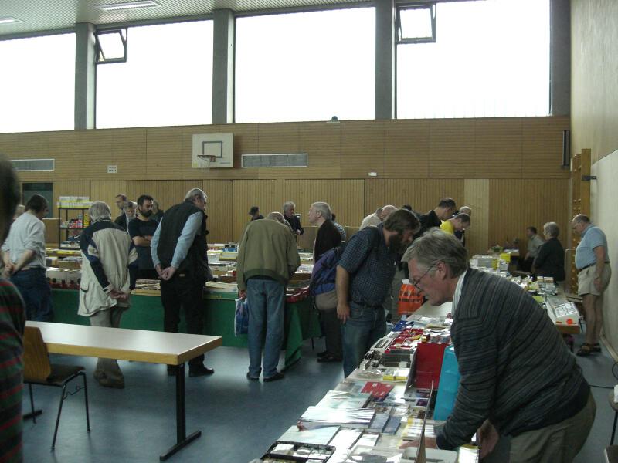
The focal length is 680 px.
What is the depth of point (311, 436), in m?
2.656
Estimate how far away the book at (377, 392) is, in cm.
336.4
